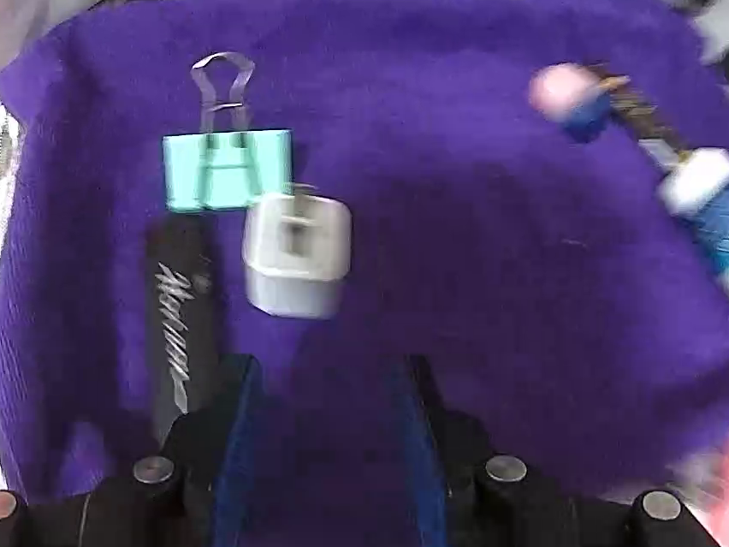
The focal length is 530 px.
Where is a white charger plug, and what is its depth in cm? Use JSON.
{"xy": [294, 254], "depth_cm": 14.7}
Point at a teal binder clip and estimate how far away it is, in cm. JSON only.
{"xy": [226, 169], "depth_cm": 18.0}
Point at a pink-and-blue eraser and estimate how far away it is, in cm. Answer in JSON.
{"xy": [568, 100], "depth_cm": 21.5}
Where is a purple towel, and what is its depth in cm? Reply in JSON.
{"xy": [423, 121], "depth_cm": 21.8}
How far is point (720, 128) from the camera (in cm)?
22.3
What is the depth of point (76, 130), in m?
0.175
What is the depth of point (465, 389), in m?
0.159
